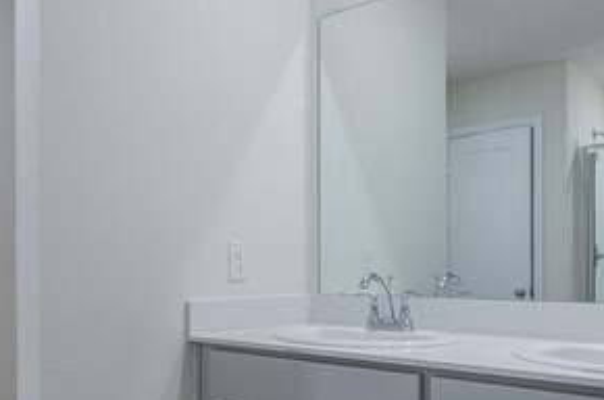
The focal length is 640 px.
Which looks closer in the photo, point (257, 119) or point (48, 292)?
point (48, 292)

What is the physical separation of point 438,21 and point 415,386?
118 cm

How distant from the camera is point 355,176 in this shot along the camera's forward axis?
2238 mm

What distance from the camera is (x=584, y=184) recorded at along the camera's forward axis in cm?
178

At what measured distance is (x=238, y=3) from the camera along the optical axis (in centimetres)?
208

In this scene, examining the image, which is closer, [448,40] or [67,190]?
[67,190]

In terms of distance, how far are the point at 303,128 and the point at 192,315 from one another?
0.82 m

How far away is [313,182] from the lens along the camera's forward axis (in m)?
2.29

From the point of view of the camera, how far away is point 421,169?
2088 mm

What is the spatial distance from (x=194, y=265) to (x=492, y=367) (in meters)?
0.90

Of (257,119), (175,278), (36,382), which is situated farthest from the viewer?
(257,119)

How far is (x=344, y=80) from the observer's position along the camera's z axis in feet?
7.49

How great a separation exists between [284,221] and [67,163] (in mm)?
817

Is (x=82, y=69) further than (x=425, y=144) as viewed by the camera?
No

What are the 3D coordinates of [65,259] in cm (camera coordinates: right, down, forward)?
(-58, 15, 152)

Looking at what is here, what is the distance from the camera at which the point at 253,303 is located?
6.50 feet

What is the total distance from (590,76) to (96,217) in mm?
1337

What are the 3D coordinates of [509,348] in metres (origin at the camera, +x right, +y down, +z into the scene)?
(0.49, 0.36, 1.56)

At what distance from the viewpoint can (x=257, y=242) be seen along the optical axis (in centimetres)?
205

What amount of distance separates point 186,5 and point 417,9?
0.72 metres

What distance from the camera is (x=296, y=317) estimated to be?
216cm

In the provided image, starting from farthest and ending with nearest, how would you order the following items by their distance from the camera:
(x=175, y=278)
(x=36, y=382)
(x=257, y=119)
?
1. (x=257, y=119)
2. (x=175, y=278)
3. (x=36, y=382)

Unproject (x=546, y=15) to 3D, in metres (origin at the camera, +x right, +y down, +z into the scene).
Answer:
(0.66, -0.50, 1.90)
